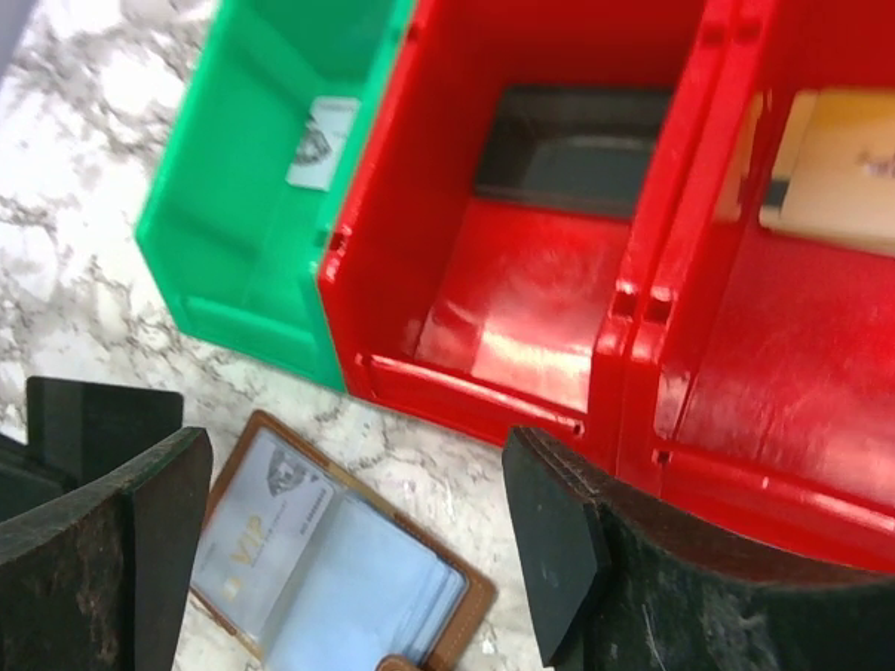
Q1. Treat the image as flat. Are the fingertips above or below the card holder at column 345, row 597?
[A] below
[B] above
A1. B

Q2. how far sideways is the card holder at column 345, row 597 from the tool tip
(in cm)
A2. left by 1.3 cm

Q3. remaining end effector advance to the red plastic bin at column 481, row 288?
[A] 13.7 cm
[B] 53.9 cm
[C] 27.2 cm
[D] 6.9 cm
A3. A

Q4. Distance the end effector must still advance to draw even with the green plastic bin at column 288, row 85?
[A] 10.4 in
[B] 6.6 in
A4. A

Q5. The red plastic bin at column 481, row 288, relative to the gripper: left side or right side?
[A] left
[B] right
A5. B

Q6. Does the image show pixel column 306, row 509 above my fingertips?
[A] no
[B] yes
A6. A

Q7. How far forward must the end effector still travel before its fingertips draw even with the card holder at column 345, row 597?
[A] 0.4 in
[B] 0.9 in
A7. B

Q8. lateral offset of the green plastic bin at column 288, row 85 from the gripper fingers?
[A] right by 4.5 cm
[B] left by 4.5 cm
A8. B

